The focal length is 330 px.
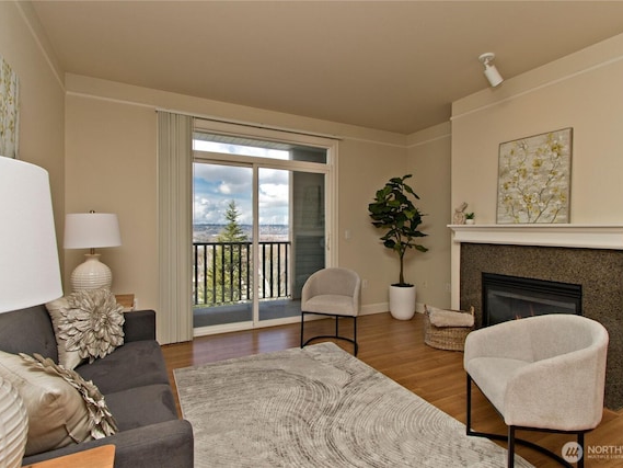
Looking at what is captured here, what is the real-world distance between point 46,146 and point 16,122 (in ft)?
2.44

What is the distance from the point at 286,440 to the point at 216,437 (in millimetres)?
395

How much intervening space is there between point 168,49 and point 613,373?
13.4 ft

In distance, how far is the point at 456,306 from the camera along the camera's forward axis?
140 inches

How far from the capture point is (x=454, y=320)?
3.17 meters

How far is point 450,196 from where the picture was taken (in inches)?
168

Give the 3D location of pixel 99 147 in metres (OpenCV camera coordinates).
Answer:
(-2.04, -0.83, 3.17)

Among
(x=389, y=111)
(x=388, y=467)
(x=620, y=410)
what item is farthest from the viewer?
(x=389, y=111)

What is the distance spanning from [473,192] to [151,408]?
10.9 ft

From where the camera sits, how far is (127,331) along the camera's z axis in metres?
2.19

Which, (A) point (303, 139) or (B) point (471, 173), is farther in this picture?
(A) point (303, 139)

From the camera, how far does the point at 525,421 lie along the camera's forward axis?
1461 mm

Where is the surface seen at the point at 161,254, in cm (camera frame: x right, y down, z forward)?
(-154, 21, 339)

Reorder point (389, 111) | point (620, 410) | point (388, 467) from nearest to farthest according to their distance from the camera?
1. point (388, 467)
2. point (620, 410)
3. point (389, 111)

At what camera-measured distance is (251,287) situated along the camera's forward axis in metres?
4.04

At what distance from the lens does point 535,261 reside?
2.83 meters

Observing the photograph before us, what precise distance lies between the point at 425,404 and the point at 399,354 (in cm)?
92

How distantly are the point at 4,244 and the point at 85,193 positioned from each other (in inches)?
117

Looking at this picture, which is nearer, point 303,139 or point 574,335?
point 574,335

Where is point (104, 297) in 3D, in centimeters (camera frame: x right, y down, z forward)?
(-129, 40, 207)

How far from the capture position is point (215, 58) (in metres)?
2.77

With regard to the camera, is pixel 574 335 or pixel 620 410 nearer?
pixel 574 335

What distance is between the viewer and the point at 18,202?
0.65m
